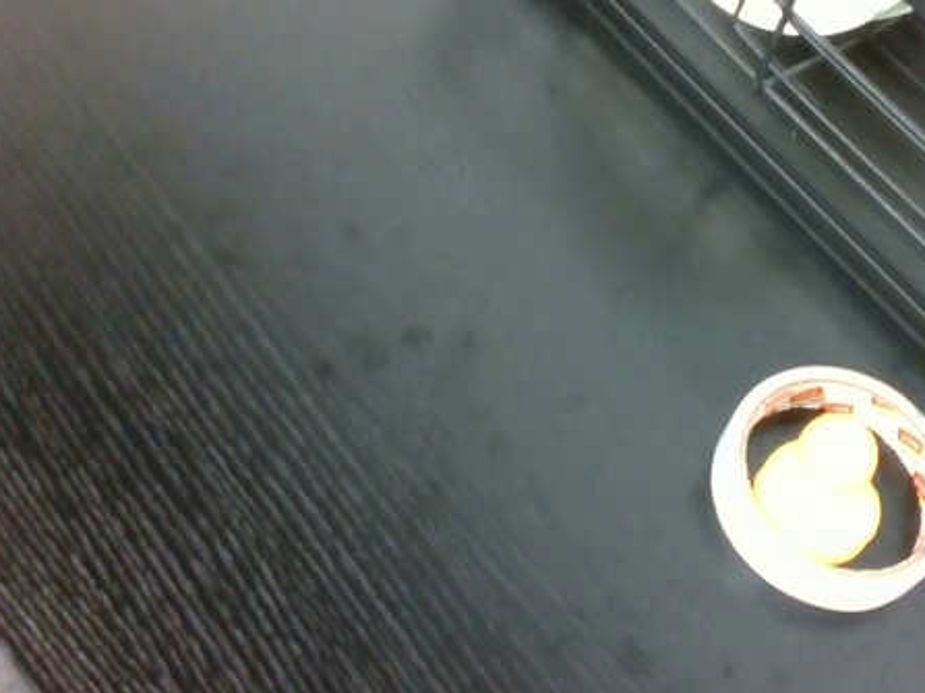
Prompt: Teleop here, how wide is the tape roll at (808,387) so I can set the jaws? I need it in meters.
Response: 0.090 m

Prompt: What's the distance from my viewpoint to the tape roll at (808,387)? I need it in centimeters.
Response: 48.5 cm

